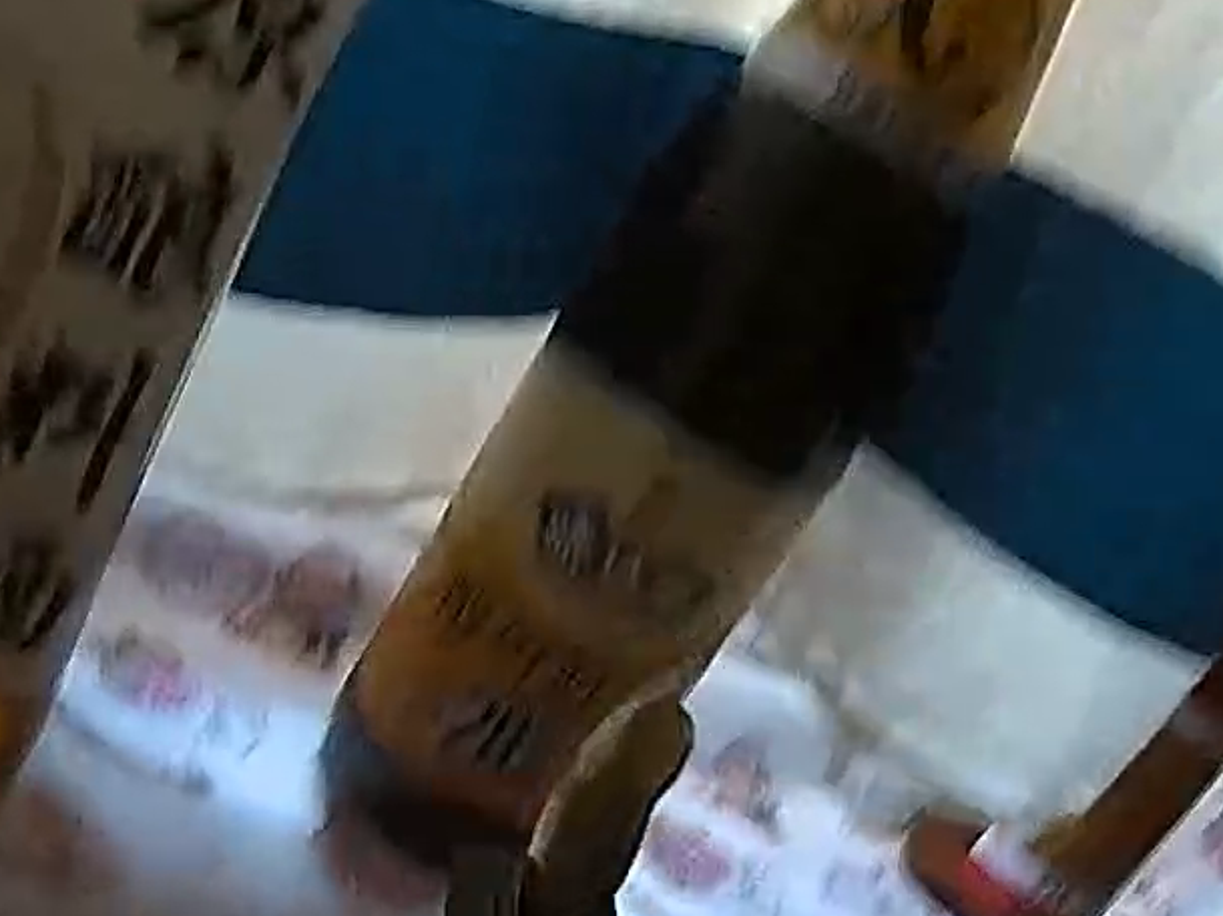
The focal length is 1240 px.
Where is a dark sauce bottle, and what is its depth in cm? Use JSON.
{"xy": [719, 350], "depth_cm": 20.2}
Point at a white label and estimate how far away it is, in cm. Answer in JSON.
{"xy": [37, 270], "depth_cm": 14.2}
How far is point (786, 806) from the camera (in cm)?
33.6
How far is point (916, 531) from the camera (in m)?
0.219
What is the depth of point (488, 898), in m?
0.107
